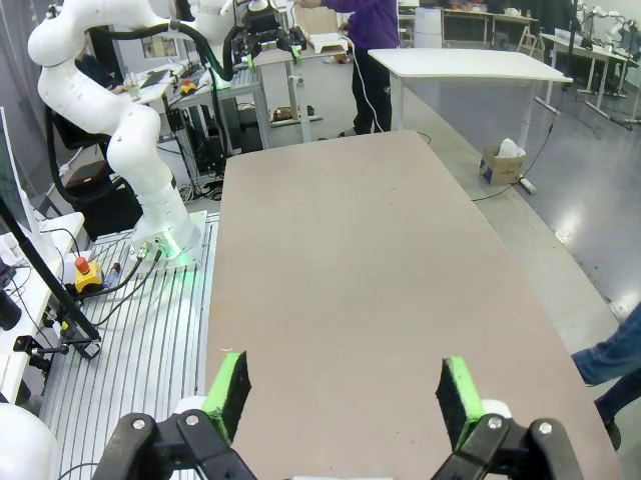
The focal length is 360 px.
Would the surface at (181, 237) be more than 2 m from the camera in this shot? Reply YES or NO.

NO

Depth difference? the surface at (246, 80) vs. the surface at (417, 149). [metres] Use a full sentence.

The surface at (246, 80) is more remote from the camera than the surface at (417, 149) by 1.21 m.

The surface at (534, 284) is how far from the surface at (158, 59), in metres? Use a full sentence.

The surface at (534, 284) lies at a distance from the surface at (158, 59) of about 3.69 m.

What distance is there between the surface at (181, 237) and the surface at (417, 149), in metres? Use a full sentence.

The real-world distance between the surface at (181, 237) and the surface at (417, 149) is approximately 0.72 m.

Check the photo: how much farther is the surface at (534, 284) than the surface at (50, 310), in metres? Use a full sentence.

Relative to the camera, the surface at (534, 284) is deeper than the surface at (50, 310) by 0.84 m.

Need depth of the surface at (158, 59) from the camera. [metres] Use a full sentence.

Looking through the camera, the surface at (158, 59) is about 2.95 m away.

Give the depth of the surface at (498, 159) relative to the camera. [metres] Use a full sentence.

The surface at (498, 159) lies at roughly 2.17 m from the camera.

